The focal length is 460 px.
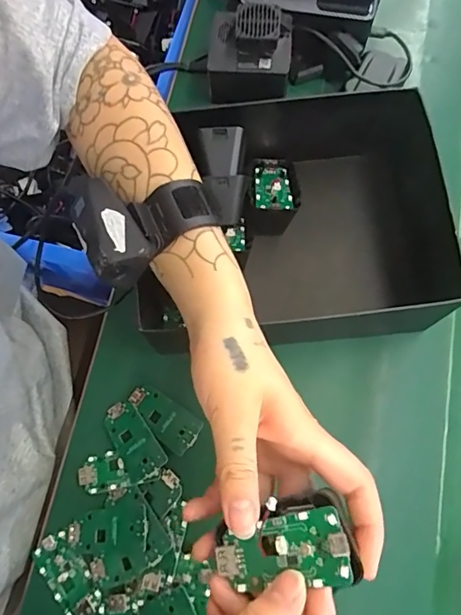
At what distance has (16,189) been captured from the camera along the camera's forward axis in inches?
22.96

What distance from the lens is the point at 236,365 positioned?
243 mm

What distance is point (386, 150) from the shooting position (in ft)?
1.35

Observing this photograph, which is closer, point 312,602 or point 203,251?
point 312,602

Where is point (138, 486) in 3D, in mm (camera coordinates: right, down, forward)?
(-72, 140, 362)

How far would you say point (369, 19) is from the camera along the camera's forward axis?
1.474ft

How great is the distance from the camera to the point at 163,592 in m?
0.34

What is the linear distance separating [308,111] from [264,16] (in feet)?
0.40

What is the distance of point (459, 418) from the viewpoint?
1.295 ft

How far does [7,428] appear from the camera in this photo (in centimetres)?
37.5

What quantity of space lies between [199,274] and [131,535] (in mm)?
209

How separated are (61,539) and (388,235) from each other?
0.37 meters

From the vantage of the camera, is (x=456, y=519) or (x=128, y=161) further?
(x=456, y=519)

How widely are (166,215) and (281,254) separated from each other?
0.547ft

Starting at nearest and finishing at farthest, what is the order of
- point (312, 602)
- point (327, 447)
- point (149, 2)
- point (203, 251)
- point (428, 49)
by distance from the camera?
point (312, 602) < point (327, 447) < point (203, 251) < point (428, 49) < point (149, 2)

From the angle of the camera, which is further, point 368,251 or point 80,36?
point 368,251

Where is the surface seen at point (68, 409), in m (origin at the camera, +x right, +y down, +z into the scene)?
(-0.158, 0.099, 0.448)

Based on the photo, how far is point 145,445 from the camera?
36.7 cm

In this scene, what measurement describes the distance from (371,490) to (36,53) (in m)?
0.30

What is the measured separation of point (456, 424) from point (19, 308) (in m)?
0.41

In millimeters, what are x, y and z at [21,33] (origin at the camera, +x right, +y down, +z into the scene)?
(-115, -151, 253)

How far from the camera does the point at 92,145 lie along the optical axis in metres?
0.30

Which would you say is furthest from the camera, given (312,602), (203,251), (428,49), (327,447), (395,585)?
(428,49)
